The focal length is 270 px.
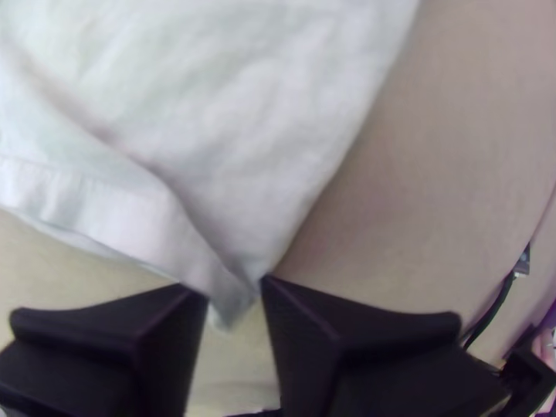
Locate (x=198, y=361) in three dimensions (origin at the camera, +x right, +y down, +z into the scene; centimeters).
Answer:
(-4.4, 9.2, 13.6)

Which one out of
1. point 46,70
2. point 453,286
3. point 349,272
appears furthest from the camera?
point 453,286

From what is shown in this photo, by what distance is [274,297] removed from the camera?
87 millimetres

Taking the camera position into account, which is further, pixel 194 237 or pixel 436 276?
pixel 436 276

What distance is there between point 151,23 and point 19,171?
0.284ft

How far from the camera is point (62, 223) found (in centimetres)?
8.4

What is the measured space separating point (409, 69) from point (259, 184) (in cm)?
8.0

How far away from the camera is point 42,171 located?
0.258 feet

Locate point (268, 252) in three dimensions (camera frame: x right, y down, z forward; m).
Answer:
(-0.004, 0.018, 0.108)

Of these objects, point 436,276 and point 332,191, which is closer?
point 332,191

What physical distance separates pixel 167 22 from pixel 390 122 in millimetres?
93

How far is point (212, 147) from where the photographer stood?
0.089 metres

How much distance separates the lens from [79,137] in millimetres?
78

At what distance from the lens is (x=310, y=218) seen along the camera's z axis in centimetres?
10.8

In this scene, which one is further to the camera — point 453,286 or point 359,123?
point 453,286

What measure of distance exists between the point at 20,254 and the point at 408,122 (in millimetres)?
204

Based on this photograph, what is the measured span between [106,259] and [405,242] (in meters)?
0.142

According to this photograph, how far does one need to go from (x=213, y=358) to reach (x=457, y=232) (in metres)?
0.158

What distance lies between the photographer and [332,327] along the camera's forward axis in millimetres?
51

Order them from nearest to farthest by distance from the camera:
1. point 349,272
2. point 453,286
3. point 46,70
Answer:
point 46,70
point 349,272
point 453,286

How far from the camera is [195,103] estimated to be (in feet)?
0.275

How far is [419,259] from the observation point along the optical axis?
128 mm

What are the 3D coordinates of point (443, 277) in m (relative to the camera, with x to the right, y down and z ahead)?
(0.104, 0.041, 0.138)
